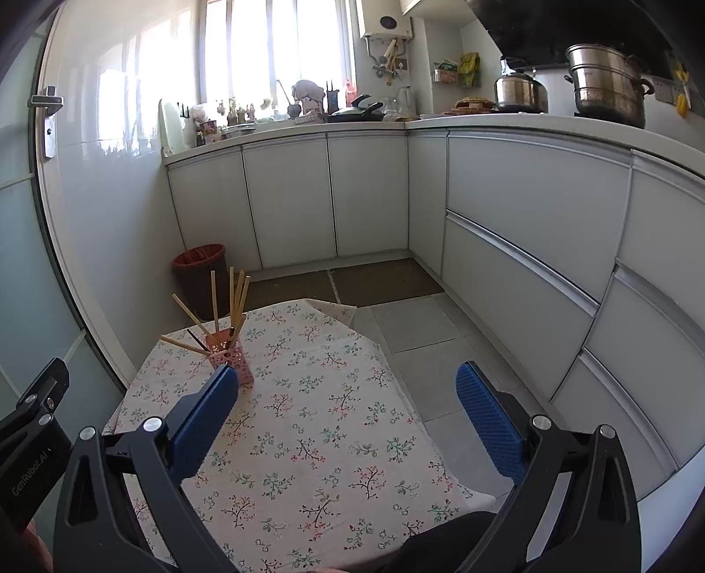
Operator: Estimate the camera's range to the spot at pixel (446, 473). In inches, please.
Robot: Estimated at 12.7 in.
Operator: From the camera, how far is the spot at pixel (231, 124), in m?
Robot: Roughly 1.415 m.
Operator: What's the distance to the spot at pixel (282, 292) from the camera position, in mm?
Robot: Depth: 1330 mm.
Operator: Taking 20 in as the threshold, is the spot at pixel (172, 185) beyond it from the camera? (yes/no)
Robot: yes
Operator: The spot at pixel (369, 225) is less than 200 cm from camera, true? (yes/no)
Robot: yes
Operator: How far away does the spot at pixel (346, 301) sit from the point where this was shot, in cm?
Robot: I'd say 122.6 cm.
